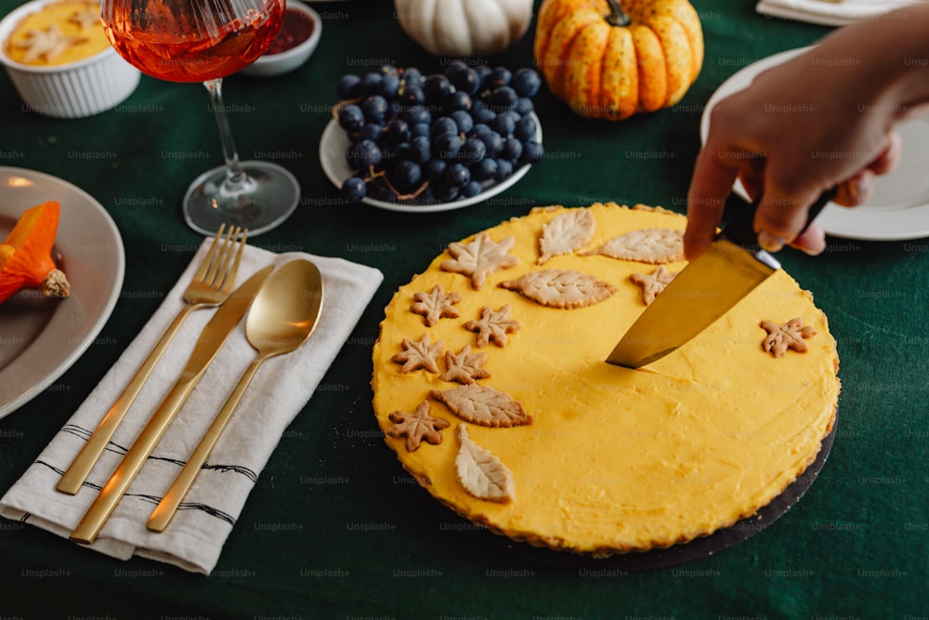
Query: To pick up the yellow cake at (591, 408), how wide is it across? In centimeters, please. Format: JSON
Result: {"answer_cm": 24.1}
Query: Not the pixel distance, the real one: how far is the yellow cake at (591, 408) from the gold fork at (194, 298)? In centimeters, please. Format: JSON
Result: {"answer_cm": 24.9}
